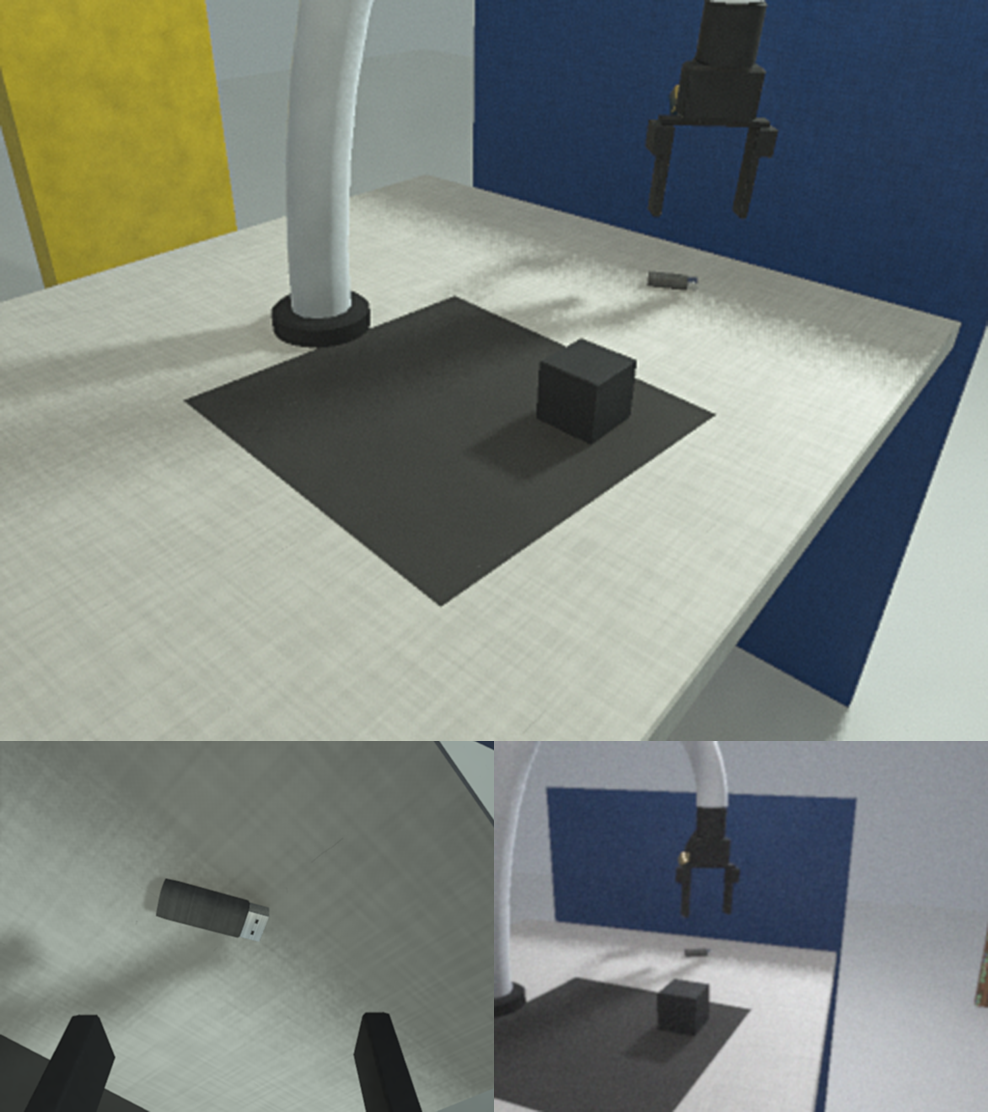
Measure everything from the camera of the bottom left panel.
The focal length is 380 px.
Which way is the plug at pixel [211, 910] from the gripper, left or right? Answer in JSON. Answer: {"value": "left"}
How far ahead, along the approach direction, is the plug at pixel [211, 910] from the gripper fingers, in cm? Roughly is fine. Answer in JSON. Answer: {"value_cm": 7}
